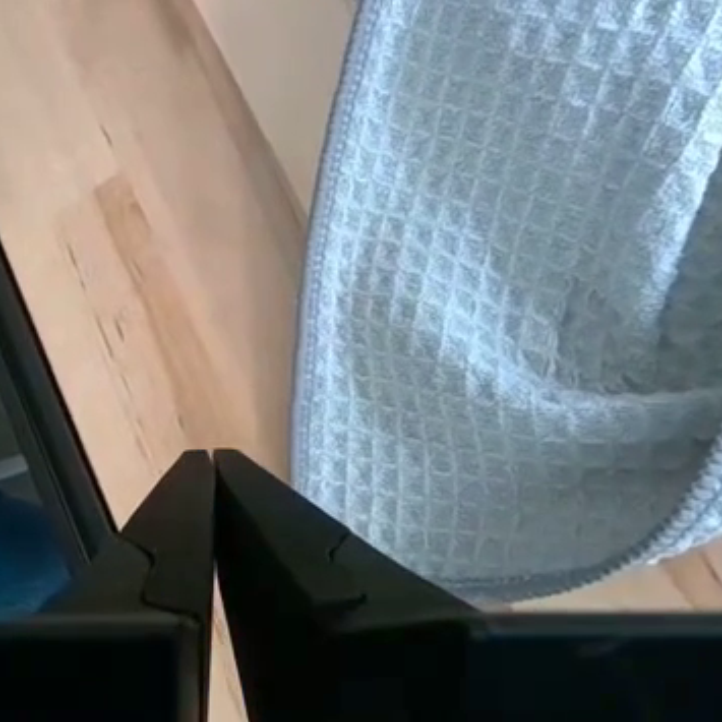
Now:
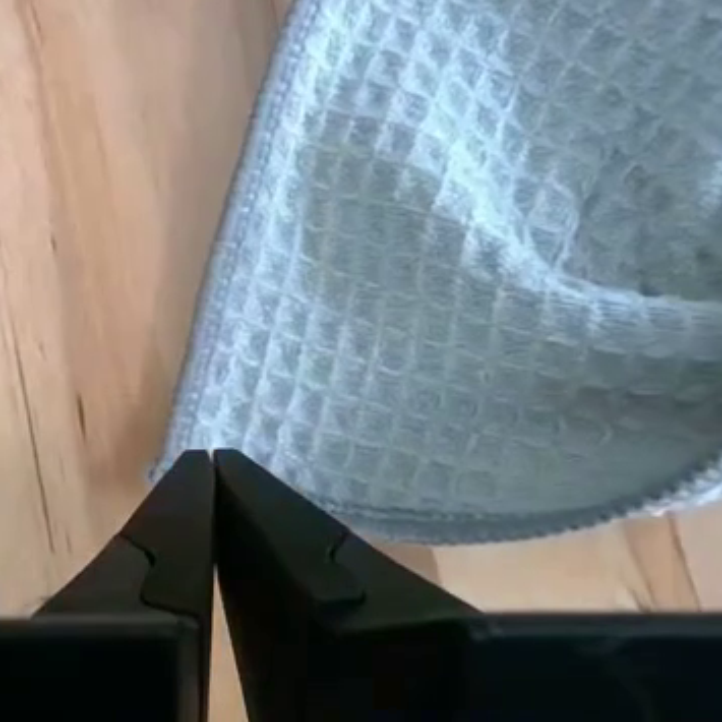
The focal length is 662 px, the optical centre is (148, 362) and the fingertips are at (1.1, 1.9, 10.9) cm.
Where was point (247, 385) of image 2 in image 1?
[338, 500]
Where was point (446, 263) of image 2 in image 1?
[457, 396]
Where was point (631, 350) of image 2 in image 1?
[609, 440]
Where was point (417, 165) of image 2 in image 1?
[422, 328]
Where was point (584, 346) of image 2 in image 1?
[572, 442]
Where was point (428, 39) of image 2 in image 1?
[413, 227]
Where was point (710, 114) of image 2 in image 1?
[626, 256]
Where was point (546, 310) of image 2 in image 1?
[536, 421]
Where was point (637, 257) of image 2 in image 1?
[613, 356]
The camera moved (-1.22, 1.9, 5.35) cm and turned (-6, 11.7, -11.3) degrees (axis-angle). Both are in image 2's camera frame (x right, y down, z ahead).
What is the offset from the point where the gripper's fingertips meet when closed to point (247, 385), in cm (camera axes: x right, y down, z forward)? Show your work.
Match in image 1: (338, 500)
Lens distortion: small
With the camera's turn undone = (338, 500) rotated by (6, -11.7, 11.3) degrees = (174, 446)
Disparity in x = 174 - 247 = -73 px
Pixels from centre = 174 - 148 = 26 px
Depth = (focal length × move right - pixels from centre × move ahead) / disparity = (662 × (-1.22) - 26 × 5.35) / (-73) = (-807.64 - 139.1) / (-73) = -946.74 / (-73) = 13.0 cm
Right of the camera = (x - centre x) × depth / focal length = (247 - 148) × 13.0 / 662 = 1.9 cm
Down from the camera = (y - centre y) × depth / focal length = (385 - 362) × 13.0 / 662 = 0.5 cm
From the fingertips = (right, down, depth) - fingertips = (1.9, 0.5, 13.0) - (1.1, 1.9, 10.9) = (0.8, -1.4, 2.1) cm
Would the fingertips close on that exact spot? no
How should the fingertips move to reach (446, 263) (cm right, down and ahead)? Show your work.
Match in image 1: (457, 396)
Lens distortion: small
With the camera's turn undone = (457, 396) rotated by (6, -11.7, 11.3) degrees = (300, 370)
Disparity in x = 300 - 446 = -146 px
Pixels from centre = 300 - 148 = 152 px
Depth = (focal length × move right - pixels from centre × move ahead) / disparity = (662 × (-1.22) - 152 × 5.35) / (-146) = (-807.64 - 813.2) / (-146) = -1620.84 / (-146) = 11.1 cm
Right of the camera = (x - centre x) × depth / focal length = (446 - 148) × 11.1 / 662 = 5.0 cm
Down from the camera = (y - centre y) × depth / focal length = (263 - 362) × 11.1 / 662 = -1.7 cm
From the fingertips = (right, down, depth) - fingertips = (5.0, -1.7, 11.1) - (1.1, 1.9, 10.9) = (3.9, -3.6, 0.2) cm
Would the fingertips close on that exact spot? no
